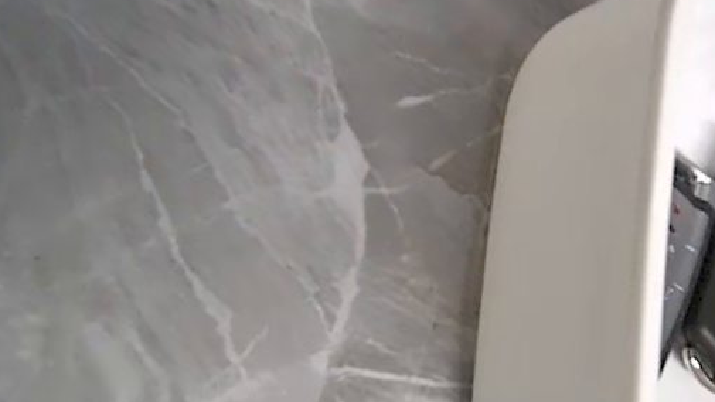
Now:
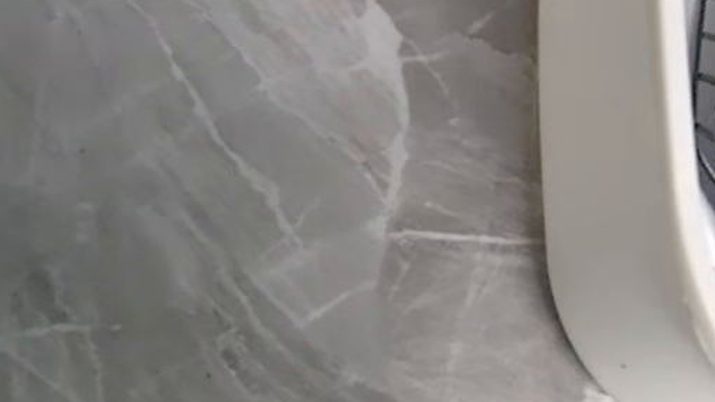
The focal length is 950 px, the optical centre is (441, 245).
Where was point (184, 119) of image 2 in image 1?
[147, 233]
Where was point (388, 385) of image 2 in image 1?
out of view
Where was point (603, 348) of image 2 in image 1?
out of view
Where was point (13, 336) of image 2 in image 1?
out of view
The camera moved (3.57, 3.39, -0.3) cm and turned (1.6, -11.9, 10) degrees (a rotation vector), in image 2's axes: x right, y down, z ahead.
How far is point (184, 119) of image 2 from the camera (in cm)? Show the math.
Same point in image 1: (147, 233)
Lens distortion: small, but non-square pixels can throw off triangulation
Depth by eye ≈ 19.6 cm
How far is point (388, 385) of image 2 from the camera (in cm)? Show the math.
Same point in image 1: out of view, so can't triangulate
Depth by eye ≈ 20.5 cm
